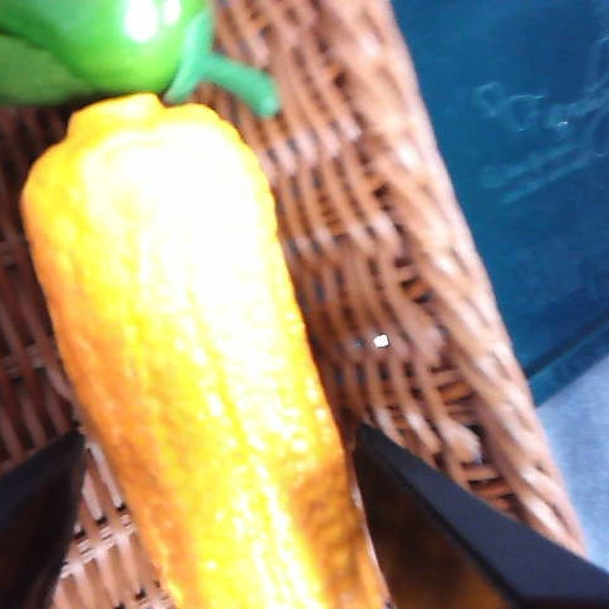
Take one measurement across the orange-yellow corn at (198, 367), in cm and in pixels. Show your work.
Physical size: about 4.5 cm
Endpoints: (75, 403), (306, 336)
Size in the image = sqrt((306 - 75)^2 + (403 - 336)^2) = 241 px
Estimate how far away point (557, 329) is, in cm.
20.9
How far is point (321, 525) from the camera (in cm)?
10.2
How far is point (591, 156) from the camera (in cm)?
22.5
